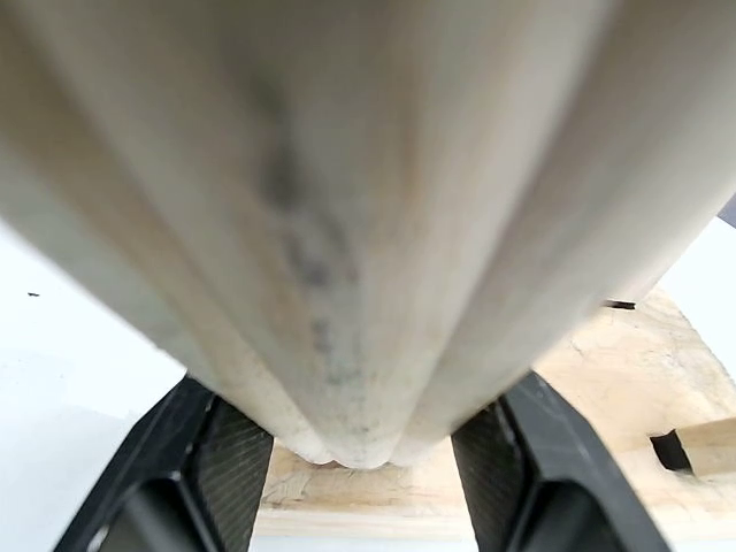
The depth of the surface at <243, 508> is 6.9 cm.
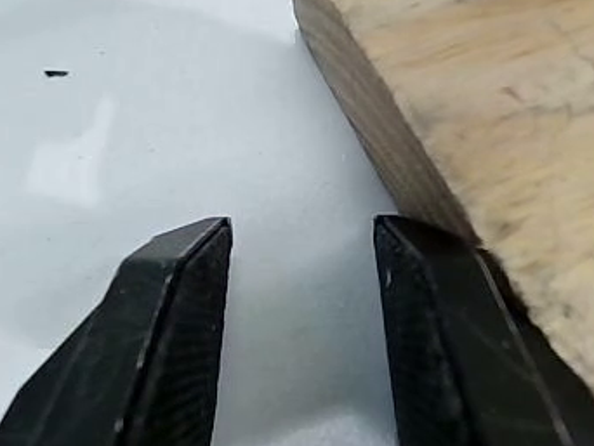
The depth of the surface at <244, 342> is 9.8 cm.
